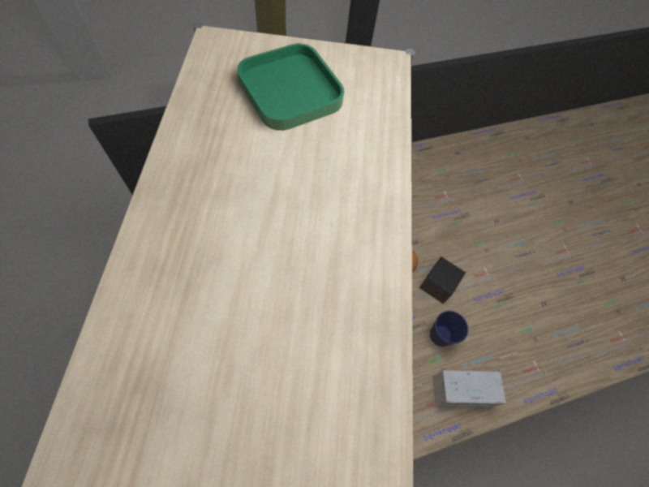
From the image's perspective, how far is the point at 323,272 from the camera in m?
0.331

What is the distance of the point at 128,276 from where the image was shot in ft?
1.042

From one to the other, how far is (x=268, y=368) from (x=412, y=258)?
0.738m

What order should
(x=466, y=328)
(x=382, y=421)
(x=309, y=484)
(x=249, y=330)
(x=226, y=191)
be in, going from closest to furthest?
(x=309, y=484), (x=382, y=421), (x=249, y=330), (x=226, y=191), (x=466, y=328)

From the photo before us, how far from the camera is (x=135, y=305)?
1.008 ft

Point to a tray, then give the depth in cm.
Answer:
(290, 86), 42.2 cm

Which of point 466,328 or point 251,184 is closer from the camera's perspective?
point 251,184

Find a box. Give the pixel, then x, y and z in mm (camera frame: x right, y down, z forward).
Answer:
(442, 280), at (283, 88, 959)

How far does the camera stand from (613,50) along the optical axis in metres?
1.149

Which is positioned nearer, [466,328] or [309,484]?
[309,484]

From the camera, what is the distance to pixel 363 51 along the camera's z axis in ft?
1.510

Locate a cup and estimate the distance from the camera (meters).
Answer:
[449, 329], 0.965 meters

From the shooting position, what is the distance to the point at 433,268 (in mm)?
972

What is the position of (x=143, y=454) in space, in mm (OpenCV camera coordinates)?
(-118, 138, 263)

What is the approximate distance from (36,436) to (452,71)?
1.907m

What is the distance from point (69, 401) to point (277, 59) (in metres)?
0.371

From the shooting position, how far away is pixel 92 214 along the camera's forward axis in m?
1.970

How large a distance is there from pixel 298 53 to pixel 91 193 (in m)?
1.954

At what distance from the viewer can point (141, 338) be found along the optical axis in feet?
0.971

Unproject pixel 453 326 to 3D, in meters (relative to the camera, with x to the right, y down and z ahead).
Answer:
(0.304, 0.197, 0.948)
